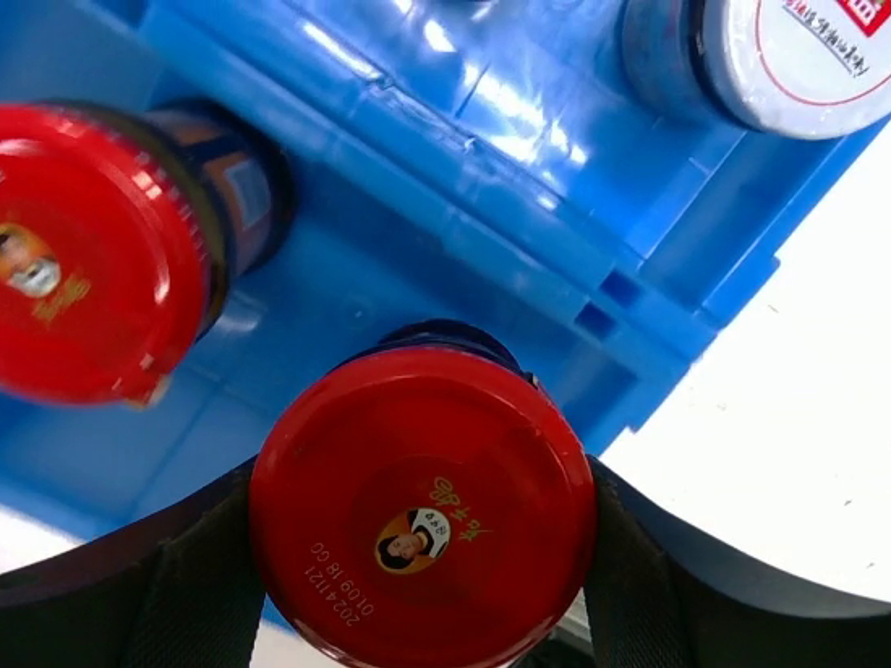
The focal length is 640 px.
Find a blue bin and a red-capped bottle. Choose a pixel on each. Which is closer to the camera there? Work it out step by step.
Blue bin: pixel (472, 211), depth ≈ 16.0 cm
Red-capped bottle: pixel (423, 487), depth ≈ 12.0 cm
Compare the depths: 12.0 < 16.0
Answer: red-capped bottle
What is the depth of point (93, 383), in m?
0.145
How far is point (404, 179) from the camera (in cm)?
15.5
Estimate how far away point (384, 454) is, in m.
0.118
